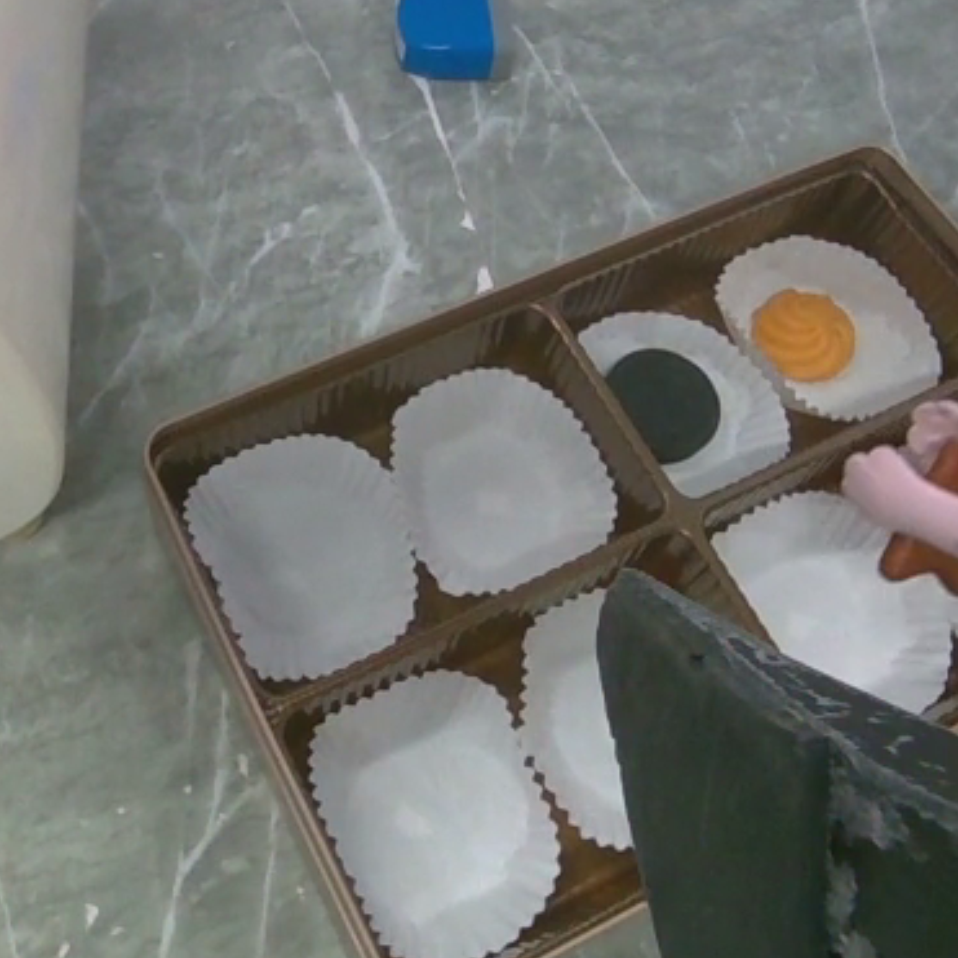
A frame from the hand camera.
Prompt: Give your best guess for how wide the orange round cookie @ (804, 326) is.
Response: Somewhere near 0.042 meters.

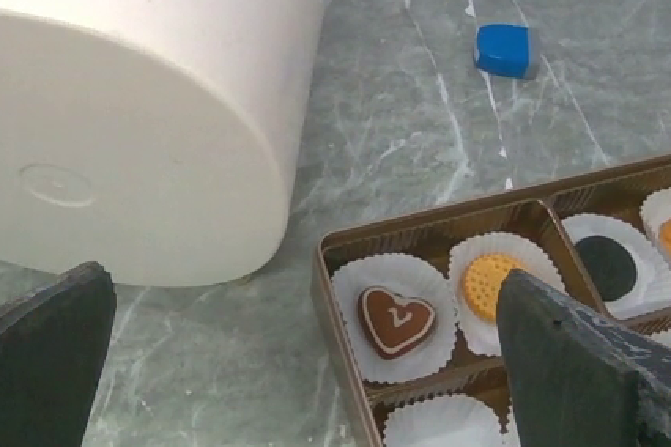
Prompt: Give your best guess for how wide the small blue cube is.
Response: Somewhere near 0.048 meters.

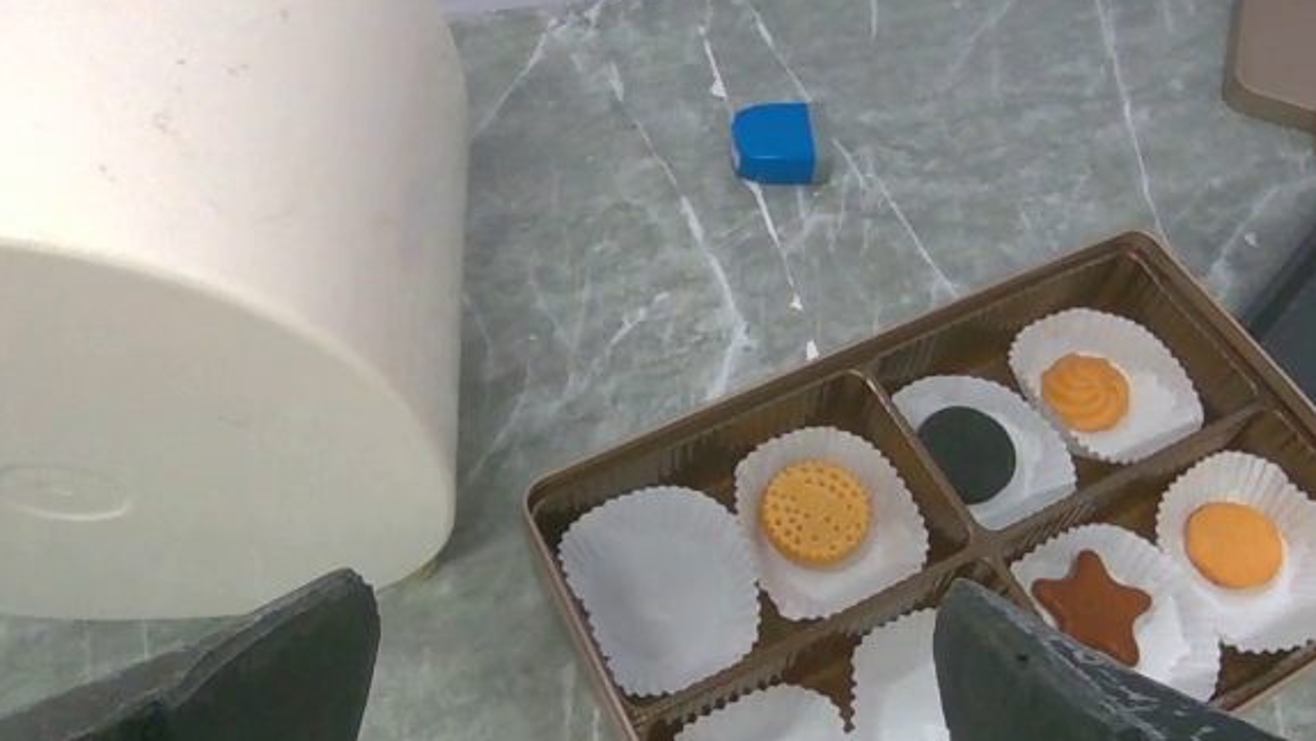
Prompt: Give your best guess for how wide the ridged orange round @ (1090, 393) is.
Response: Somewhere near 0.041 meters.

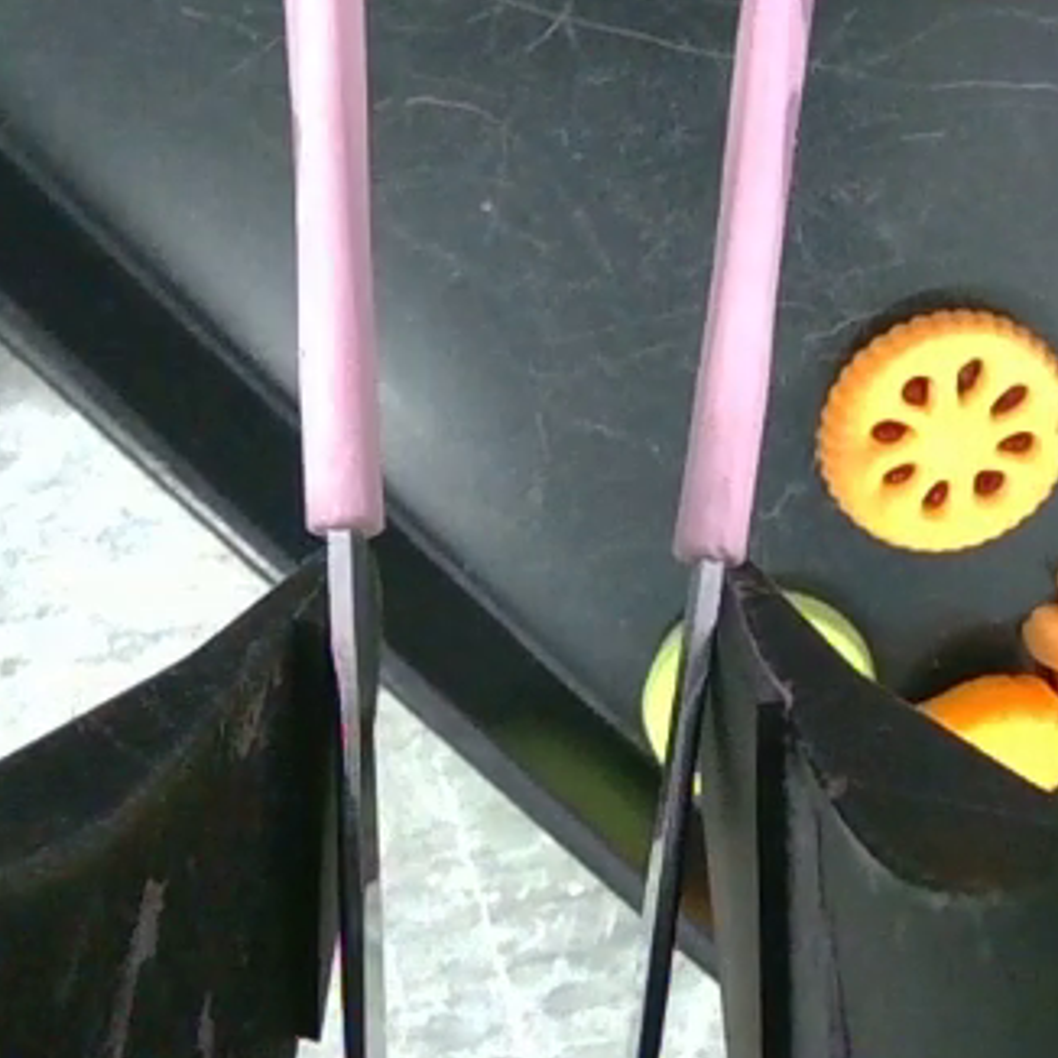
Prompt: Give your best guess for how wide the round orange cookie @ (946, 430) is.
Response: Somewhere near 0.045 meters.

